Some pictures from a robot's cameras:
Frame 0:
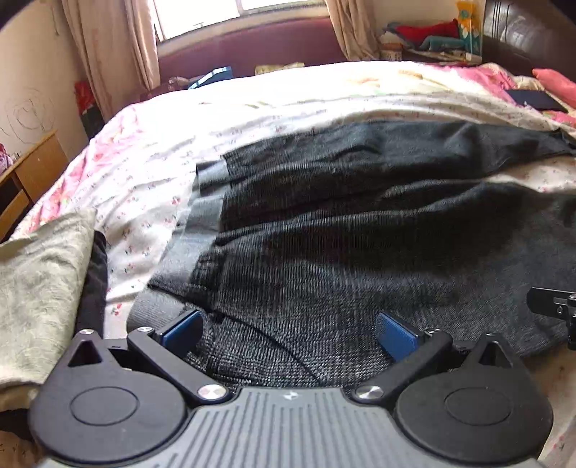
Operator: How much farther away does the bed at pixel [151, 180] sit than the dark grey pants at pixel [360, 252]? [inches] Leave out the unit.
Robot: 5.9
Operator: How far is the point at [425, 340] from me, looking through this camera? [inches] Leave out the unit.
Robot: 3.6
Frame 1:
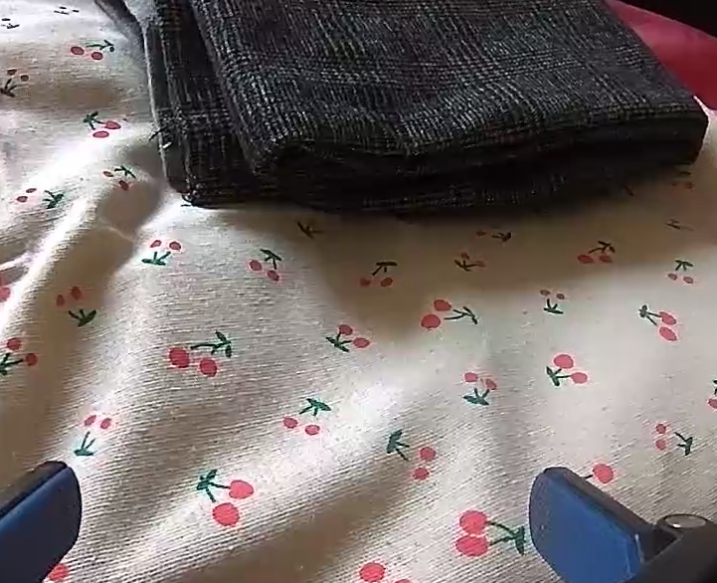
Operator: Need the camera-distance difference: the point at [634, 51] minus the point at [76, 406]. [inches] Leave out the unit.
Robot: 5.0
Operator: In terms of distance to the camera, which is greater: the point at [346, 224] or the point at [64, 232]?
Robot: point at [346, 224]
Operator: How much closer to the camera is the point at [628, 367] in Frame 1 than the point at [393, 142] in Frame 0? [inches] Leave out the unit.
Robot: 3.5
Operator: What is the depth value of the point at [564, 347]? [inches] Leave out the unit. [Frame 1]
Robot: 9.4
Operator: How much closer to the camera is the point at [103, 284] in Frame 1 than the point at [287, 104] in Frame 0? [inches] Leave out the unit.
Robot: 11.5
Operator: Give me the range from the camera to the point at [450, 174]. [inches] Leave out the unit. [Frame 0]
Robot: 9.9
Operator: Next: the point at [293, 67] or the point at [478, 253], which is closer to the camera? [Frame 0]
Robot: point at [478, 253]
